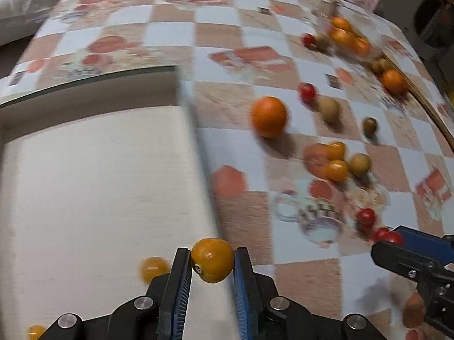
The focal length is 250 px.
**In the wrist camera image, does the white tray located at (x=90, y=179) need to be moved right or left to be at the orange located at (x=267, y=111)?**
Right.

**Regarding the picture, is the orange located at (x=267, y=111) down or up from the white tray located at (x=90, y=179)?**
Up.

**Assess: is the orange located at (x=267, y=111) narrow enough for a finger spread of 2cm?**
Nope.

